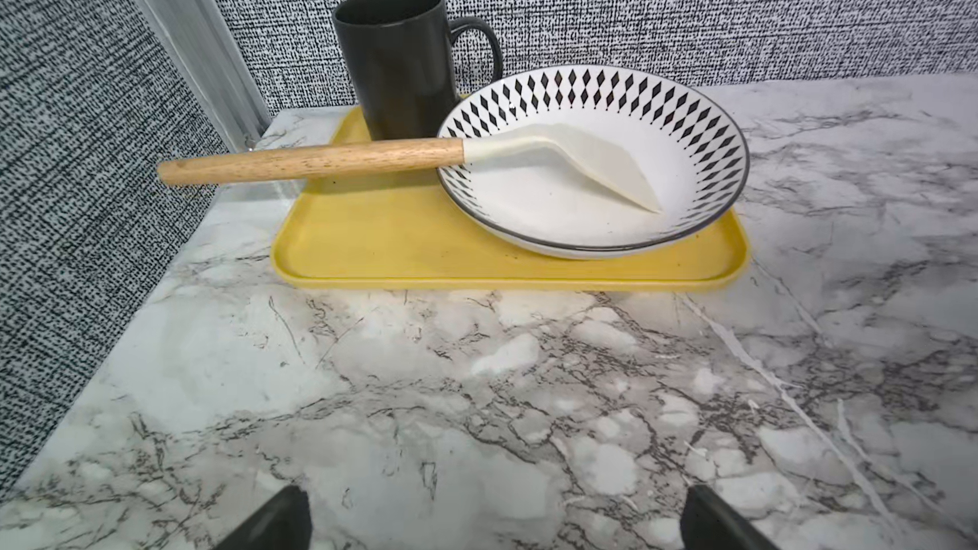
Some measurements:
The yellow tray @ (391, 233), left of the hand or right of it? Left.
Work out how far left or right the patterned bowl @ (579, 85) is from the claw. (in centimetres) Right by 7.7 centimeters.
Left or right: where is the black mug @ (397, 57) relative to the jaws? Left.
Which gripper-frame move puts the fingers right at the wood-handled white spatula @ (313, 159)? (in centimetres) Left by 11.3 centimeters, up by 4.5 centimeters, forward by 19.4 centimeters.
How far past the fingertips, in the pointing direction, is the black mug @ (397, 57)? (in centimetres) 22.9 centimeters.
Estimate how far from the lens the patterned bowl @ (579, 85) is. (in centimetres) 31.8 centimeters.
